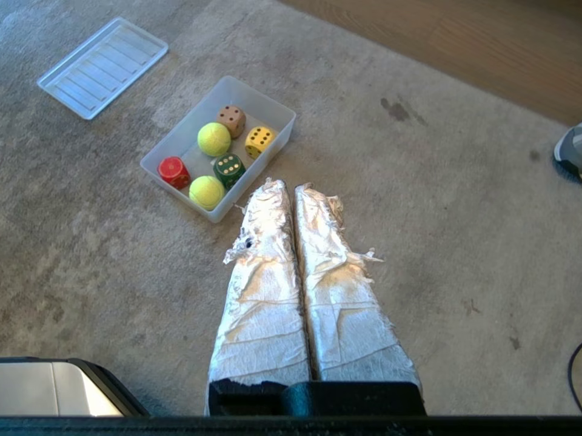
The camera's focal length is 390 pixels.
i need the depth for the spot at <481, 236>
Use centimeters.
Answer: 75.3 cm.
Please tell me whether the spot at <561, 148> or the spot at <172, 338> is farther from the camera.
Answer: The spot at <561, 148>.
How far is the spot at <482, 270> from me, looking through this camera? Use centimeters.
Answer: 72.7 cm.
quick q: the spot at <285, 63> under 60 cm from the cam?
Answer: Nope.
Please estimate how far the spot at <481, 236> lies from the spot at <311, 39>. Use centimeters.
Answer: 58.9 cm.
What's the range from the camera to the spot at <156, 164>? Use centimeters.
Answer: 73.5 cm.
